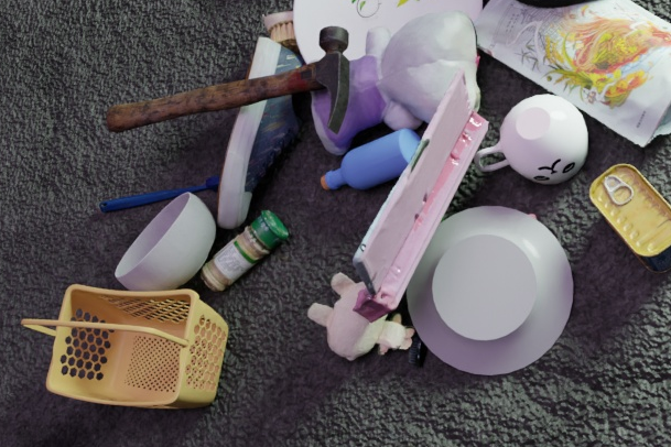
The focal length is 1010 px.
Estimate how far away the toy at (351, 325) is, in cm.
107.3
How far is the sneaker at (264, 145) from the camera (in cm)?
120.8
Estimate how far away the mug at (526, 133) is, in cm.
105.4
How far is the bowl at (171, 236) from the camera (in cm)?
118.5
